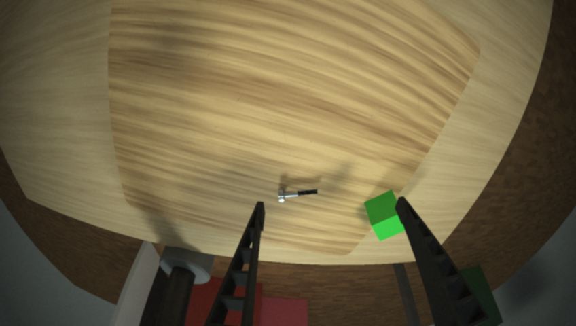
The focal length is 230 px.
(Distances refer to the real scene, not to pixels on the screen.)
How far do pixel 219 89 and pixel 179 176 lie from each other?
0.359 feet

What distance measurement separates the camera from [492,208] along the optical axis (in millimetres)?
1221

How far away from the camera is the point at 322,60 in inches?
6.22

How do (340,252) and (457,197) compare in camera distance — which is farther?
(340,252)

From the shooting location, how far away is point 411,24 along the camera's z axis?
0.136 meters

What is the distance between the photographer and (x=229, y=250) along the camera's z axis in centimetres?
30.7

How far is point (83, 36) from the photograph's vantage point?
0.133m

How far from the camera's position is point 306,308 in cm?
184.6

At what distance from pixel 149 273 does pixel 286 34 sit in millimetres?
1850

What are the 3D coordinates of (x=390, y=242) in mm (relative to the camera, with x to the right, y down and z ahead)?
(147, 114, 295)

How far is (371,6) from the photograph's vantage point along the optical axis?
0.131 m

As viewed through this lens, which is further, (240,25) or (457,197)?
(457,197)

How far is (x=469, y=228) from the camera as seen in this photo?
4.395ft

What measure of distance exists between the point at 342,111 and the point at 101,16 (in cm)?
23.6

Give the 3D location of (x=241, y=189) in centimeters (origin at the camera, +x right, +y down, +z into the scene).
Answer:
(-4.8, 2.8, 23.4)

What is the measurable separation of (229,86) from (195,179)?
0.109 metres

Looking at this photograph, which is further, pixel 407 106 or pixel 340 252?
pixel 340 252
